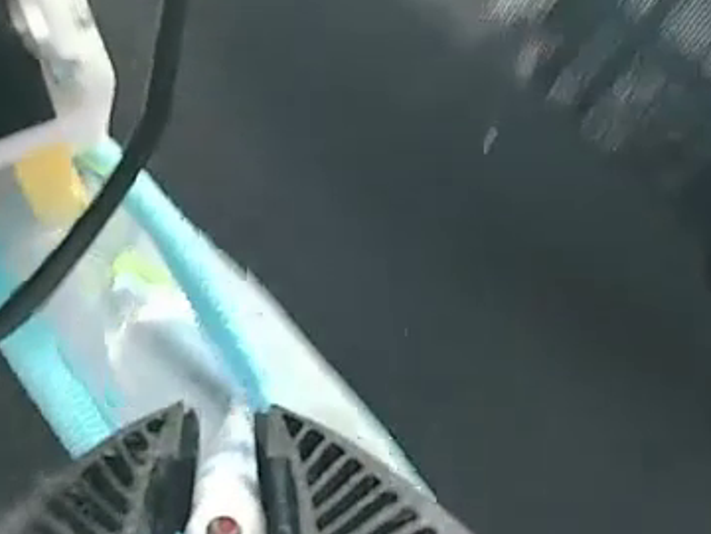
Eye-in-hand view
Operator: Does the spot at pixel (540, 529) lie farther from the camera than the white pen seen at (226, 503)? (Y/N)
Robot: Y
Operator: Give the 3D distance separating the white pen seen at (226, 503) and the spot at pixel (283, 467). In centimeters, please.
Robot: 1.0 centimeters
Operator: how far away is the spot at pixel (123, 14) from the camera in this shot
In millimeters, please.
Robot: 445 millimeters
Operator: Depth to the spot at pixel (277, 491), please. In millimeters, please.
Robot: 122 millimeters
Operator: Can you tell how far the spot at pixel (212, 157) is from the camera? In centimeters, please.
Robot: 40.9 centimeters
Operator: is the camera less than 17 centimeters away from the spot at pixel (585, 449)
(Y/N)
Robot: N
